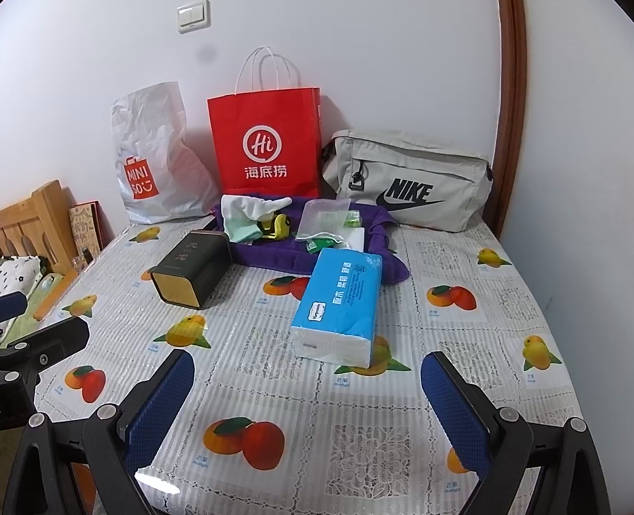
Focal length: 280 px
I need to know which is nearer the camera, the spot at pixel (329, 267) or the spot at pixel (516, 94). the spot at pixel (329, 267)
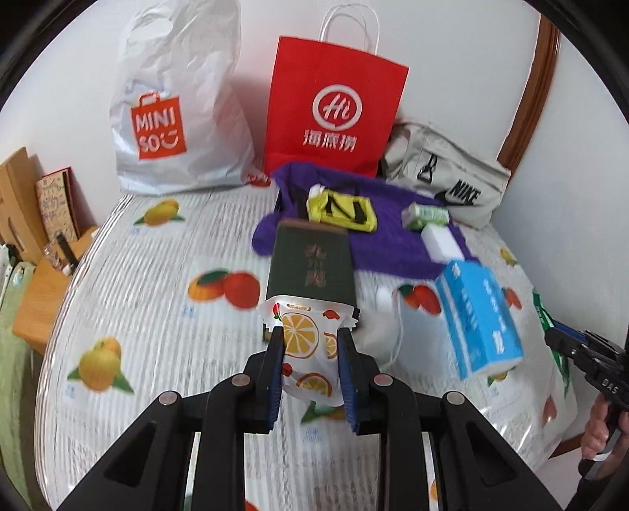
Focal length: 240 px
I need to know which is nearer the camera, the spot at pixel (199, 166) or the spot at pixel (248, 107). the spot at pixel (199, 166)
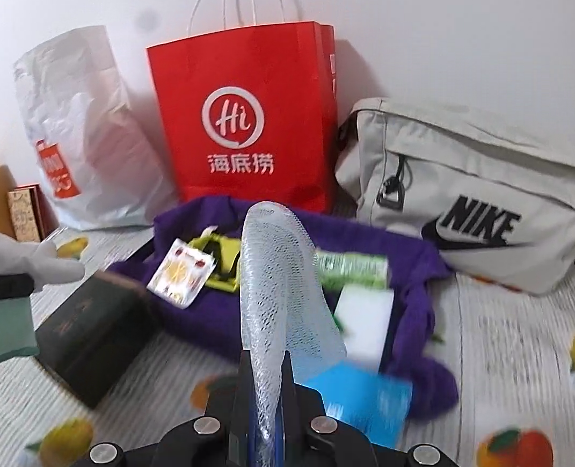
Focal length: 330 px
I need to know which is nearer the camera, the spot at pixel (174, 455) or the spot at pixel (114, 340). the spot at pixel (174, 455)
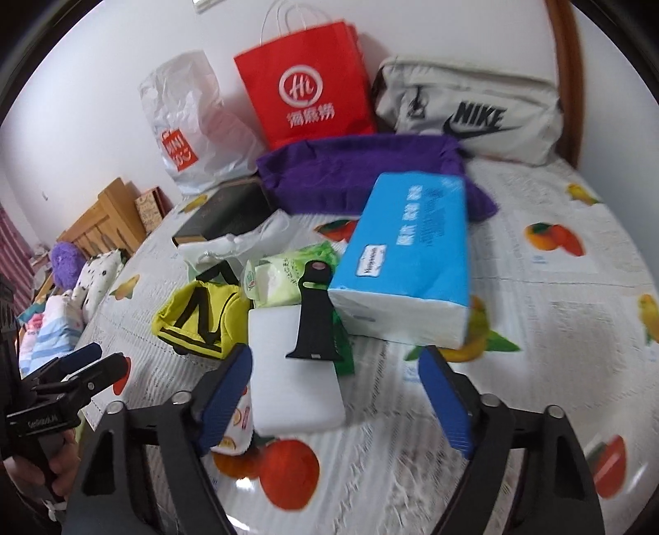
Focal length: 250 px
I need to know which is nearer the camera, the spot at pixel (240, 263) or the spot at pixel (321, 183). the spot at pixel (240, 263)
